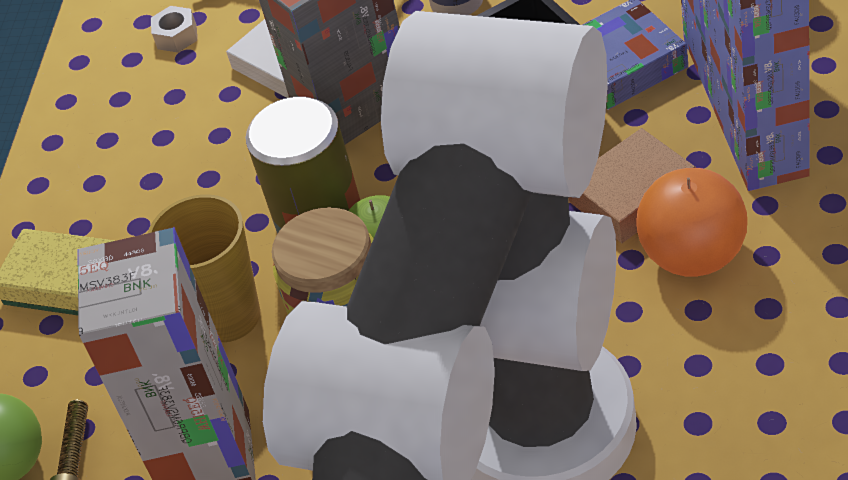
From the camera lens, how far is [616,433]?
1.221m

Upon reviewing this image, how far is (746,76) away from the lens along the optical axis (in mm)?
1301

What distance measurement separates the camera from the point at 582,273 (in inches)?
42.85

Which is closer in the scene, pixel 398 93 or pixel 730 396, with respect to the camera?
pixel 398 93

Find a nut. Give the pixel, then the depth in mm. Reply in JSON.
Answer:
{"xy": [174, 29], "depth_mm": 1614}

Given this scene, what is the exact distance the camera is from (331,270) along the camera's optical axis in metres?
1.270

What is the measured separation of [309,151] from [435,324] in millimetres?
355

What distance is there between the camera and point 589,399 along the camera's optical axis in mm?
1230

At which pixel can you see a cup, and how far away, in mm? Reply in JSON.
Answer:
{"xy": [226, 271], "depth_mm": 1315}

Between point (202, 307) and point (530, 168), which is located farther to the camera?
point (202, 307)

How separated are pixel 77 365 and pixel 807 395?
0.567 m

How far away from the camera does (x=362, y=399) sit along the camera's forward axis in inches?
39.97

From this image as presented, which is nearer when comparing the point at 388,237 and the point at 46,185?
the point at 388,237

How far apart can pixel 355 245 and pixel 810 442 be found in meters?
0.354

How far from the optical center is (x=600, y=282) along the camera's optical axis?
3.739 ft

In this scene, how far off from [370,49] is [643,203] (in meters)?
0.283

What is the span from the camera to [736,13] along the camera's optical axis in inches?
49.96

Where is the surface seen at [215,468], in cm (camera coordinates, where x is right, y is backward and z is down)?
(-14.9, -125.3, 16.4)

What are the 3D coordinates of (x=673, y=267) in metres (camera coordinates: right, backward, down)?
(0.188, -1.316, 0.021)
